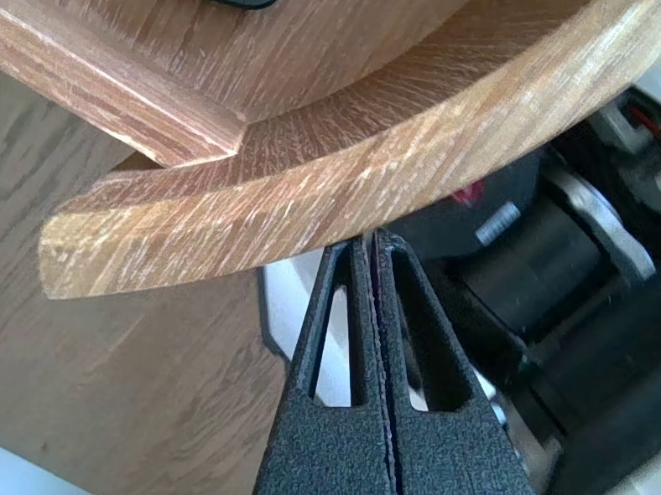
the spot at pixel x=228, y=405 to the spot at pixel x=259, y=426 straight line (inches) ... 2.5
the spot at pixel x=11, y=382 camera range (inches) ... 32.7
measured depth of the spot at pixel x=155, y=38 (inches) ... 6.8
